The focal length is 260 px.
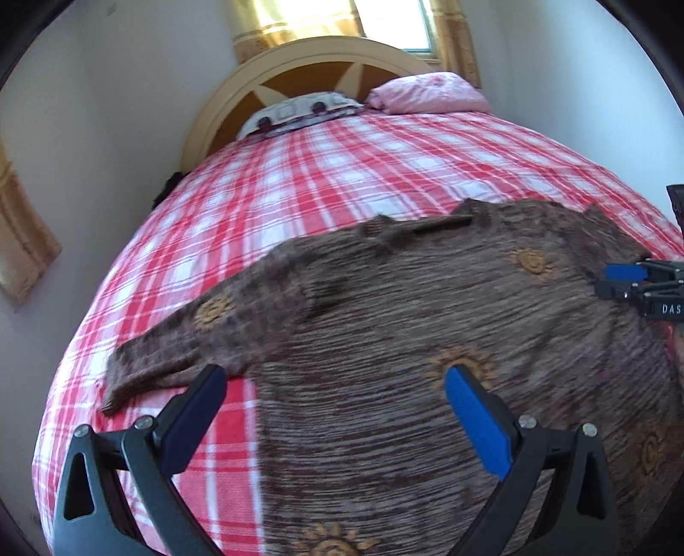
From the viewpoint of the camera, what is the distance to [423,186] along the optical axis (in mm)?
407

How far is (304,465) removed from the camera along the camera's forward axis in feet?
0.510

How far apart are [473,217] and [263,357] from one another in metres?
0.300

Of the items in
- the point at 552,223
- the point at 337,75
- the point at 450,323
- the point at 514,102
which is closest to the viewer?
the point at 450,323

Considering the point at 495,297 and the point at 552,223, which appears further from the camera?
the point at 552,223

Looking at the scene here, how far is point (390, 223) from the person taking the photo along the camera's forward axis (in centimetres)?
32.1

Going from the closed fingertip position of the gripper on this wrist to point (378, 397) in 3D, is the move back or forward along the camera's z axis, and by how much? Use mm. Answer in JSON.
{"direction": "forward", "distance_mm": 53}

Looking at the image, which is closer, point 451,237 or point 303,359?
point 303,359

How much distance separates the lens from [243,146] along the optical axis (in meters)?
1.121

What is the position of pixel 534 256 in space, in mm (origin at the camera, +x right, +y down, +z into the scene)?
(230, -40, 235)

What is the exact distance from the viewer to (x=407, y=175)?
45.0 centimetres

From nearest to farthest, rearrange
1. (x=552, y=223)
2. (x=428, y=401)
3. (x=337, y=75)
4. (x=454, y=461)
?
(x=454, y=461)
(x=428, y=401)
(x=552, y=223)
(x=337, y=75)

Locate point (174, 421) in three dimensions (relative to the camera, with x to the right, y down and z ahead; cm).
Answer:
(-5.2, 4.2, 6.6)

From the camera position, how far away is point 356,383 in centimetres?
19.5

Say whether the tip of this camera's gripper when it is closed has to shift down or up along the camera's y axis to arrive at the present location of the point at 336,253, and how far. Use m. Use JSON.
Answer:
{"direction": "up", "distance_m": 0.076}

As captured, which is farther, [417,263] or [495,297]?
[417,263]

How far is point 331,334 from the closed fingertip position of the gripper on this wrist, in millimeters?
104

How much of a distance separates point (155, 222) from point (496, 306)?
2.929 feet

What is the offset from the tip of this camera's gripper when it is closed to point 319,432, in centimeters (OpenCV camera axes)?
(-1.1, 6.9, 4.3)

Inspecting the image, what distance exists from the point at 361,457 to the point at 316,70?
1.751 metres

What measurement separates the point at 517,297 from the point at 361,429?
7.40 inches

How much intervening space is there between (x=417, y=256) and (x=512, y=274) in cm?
11.1

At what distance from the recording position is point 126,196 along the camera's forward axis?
53.76 inches

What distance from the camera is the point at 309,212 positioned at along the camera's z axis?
1.321 ft

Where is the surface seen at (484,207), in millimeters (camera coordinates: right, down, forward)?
(204, -114, 301)

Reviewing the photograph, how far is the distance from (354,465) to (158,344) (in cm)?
27.3

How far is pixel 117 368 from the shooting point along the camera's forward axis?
243 millimetres
